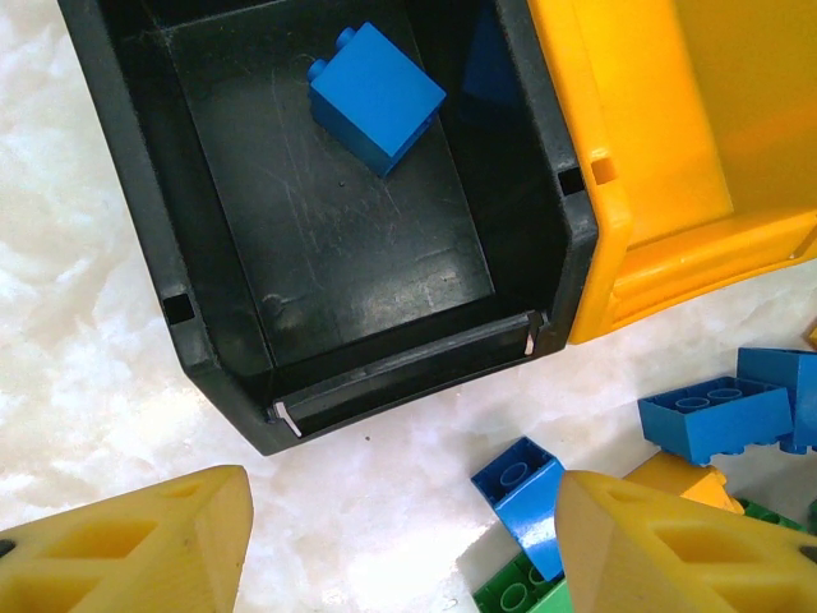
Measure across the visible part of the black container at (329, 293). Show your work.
Physical span ≈ 11.8 cm
Opposite edges: (139, 235), (554, 96)
Apparent span = √((554 - 139)² + (235 - 96)²) = 438 px
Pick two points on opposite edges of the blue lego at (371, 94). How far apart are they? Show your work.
Physical span ≈ 4.0 cm
Opposite edges: (335, 136), (406, 56)
Apparent span = √((406 - 335)² + (136 - 56)²) = 107 px
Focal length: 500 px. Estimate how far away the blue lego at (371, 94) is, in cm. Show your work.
Distance = focal length · physical span / apparent span = 500 · 4.0 / 107 = 18.7 cm
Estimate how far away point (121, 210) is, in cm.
20.0
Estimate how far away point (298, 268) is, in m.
0.21
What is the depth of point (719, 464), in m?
0.24
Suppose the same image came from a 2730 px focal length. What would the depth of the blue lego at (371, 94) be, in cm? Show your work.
Distance = focal length · physical span / apparent span = 2730 · 4.0 / 107 = 102.1 cm
